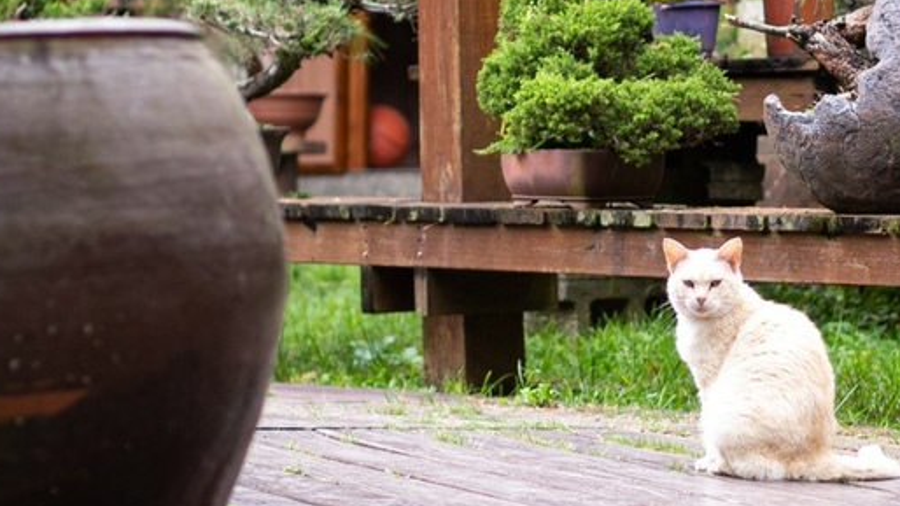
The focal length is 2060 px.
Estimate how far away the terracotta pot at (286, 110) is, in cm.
907.8
